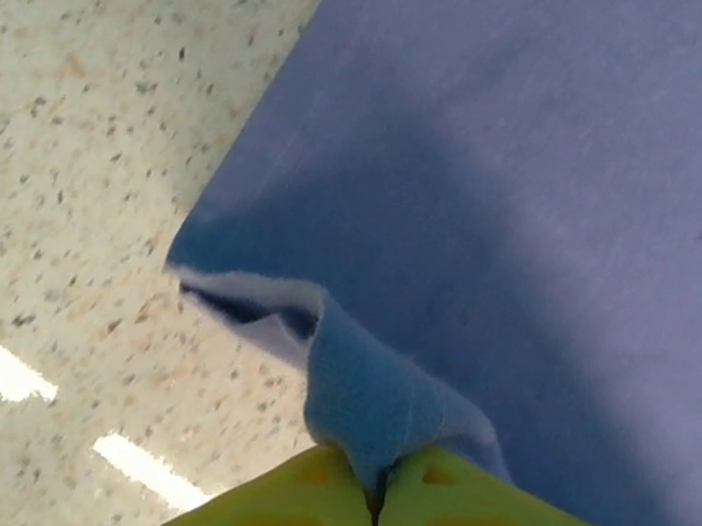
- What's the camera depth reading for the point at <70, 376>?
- 19.7 cm, roughly.
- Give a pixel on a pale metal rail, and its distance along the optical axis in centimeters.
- I can't answer that: there isn't a pale metal rail in the photo.
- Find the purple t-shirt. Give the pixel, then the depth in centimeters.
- <629, 183>, 21.4 cm
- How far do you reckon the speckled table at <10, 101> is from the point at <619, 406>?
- I get 22.2 cm.
